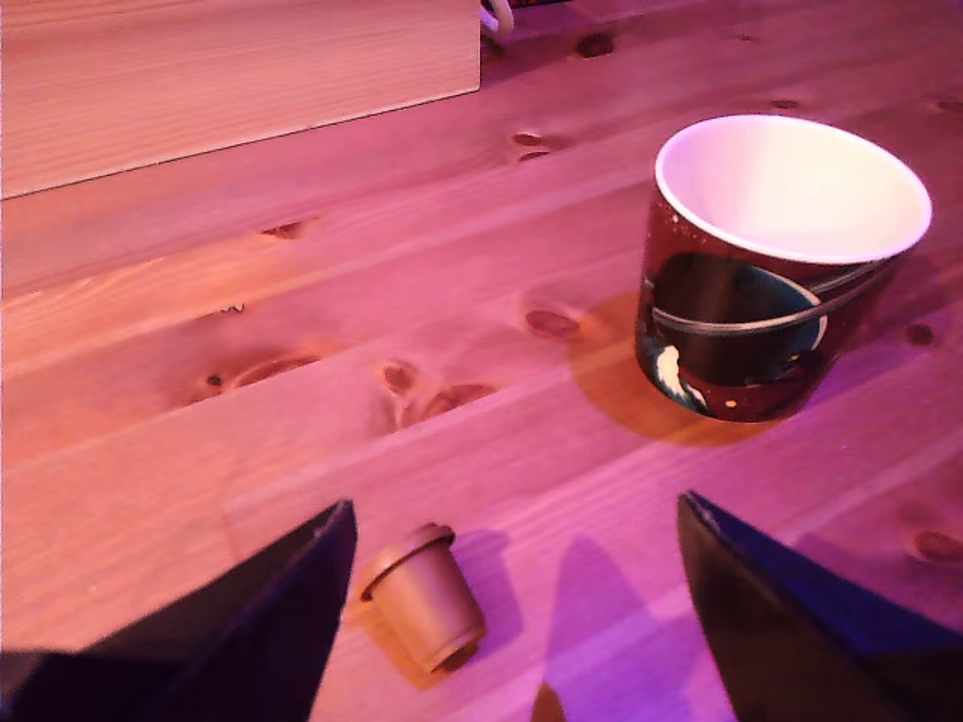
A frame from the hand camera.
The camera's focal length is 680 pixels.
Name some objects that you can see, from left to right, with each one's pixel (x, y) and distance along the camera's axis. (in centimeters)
- wooden box: [92, 87], 32.2 cm
- small brown plastic pot: [417, 585], 18.3 cm
- dark red paper cup: [771, 238], 25.9 cm

